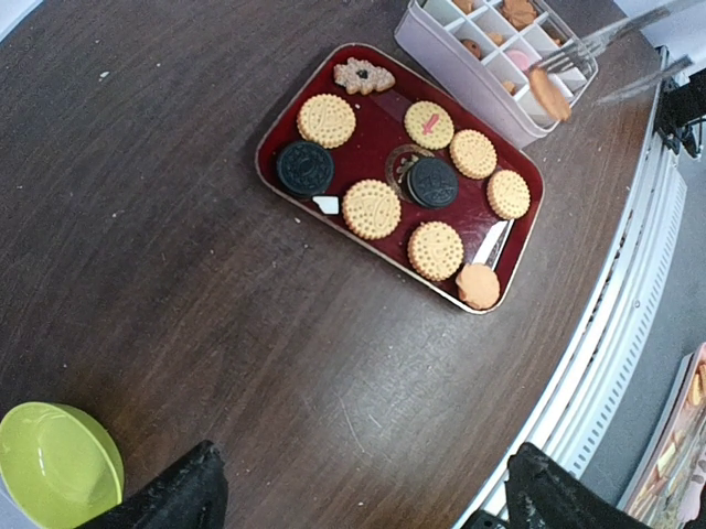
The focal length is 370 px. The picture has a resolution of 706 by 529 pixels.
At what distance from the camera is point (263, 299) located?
10.89 inches

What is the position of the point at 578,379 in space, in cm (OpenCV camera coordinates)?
(23.6, 11.4, 34.9)

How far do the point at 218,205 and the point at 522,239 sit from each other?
0.27m

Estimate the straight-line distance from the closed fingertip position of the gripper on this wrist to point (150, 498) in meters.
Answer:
0.06

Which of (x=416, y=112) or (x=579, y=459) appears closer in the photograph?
(x=416, y=112)

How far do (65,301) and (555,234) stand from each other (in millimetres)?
463

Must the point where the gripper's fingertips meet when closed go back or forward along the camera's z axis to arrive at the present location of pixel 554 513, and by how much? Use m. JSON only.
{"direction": "back", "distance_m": 0.029}

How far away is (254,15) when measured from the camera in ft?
0.95

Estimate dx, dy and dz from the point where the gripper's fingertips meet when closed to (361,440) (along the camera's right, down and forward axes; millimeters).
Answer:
(-2, 83, 193)

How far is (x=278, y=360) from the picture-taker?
27.6 centimetres

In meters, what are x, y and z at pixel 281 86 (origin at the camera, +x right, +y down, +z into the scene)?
(-0.071, -0.166, 0.293)

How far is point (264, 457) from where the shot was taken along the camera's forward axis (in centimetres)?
26.6

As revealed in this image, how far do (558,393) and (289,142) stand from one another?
0.36m

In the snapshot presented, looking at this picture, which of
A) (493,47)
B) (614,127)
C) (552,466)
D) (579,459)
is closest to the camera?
(552,466)

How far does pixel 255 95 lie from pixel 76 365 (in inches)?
10.70

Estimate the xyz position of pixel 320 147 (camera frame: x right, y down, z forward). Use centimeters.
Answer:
(-3.4, -10.3, 28.4)

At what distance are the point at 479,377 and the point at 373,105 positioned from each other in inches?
10.36

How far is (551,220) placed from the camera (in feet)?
1.16

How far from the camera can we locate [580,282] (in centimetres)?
35.9

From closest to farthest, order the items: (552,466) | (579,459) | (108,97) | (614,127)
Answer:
(552,466)
(108,97)
(579,459)
(614,127)

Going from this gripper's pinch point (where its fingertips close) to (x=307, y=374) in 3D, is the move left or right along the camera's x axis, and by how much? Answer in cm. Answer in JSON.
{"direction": "left", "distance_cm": 4.4}

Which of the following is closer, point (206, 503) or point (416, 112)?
point (206, 503)

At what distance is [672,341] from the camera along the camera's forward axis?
0.40m

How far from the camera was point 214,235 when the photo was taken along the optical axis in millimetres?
271

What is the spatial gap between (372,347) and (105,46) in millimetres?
381

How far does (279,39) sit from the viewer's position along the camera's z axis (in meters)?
0.29

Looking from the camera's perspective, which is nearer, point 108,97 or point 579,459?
point 108,97
